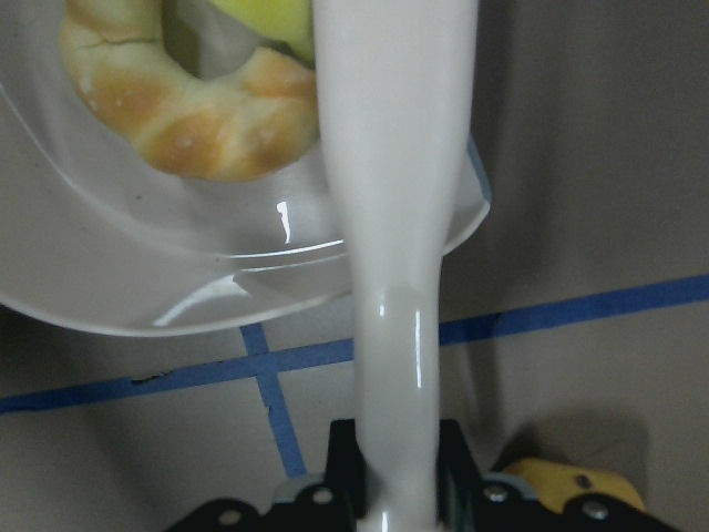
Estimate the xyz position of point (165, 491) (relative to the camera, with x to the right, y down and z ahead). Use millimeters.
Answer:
(-92, 108, 240)

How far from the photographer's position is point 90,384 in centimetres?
22.9

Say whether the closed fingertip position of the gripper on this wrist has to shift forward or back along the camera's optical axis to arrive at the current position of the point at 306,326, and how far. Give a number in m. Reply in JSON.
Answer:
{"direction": "forward", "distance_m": 0.047}

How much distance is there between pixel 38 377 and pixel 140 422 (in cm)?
5.1

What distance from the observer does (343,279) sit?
188 mm

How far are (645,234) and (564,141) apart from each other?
0.145ft

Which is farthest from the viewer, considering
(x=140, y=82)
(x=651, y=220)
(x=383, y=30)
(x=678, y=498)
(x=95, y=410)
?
(x=95, y=410)

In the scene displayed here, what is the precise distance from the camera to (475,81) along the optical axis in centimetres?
17.3

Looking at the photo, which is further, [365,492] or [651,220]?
[651,220]

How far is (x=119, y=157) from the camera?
19.2 centimetres

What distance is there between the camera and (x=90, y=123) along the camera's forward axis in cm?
18.9

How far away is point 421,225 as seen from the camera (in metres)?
0.134

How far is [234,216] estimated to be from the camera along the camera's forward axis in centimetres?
19.3

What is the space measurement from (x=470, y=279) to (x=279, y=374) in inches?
3.47

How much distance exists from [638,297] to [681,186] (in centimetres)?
4.1

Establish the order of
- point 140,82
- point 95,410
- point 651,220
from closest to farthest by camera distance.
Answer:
1. point 140,82
2. point 651,220
3. point 95,410

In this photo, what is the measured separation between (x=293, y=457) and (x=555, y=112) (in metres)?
0.174

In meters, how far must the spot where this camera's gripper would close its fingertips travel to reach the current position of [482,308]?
0.065

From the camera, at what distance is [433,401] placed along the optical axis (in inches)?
5.46

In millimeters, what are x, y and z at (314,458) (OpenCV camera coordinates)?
(-21, 86, 224)

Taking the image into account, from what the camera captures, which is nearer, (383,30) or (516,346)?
(383,30)

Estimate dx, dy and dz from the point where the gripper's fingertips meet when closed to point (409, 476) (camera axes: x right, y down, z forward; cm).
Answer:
(0.2, -0.3, -2.3)

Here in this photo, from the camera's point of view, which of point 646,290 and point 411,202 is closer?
point 411,202

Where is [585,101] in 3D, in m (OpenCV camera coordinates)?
(0.075, -0.054, 0.170)

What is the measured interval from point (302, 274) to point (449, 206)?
74 mm

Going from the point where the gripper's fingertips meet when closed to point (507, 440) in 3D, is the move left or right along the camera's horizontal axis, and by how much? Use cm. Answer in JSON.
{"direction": "right", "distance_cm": 4.9}

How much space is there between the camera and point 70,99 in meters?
0.186
